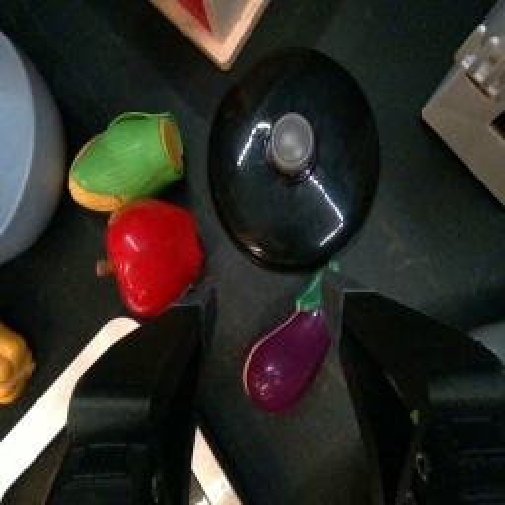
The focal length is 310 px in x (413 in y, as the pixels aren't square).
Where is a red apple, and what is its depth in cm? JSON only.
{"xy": [152, 247], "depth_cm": 18.1}
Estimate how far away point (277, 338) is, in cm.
18.6
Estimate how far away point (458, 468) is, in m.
0.065
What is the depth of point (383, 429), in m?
0.103
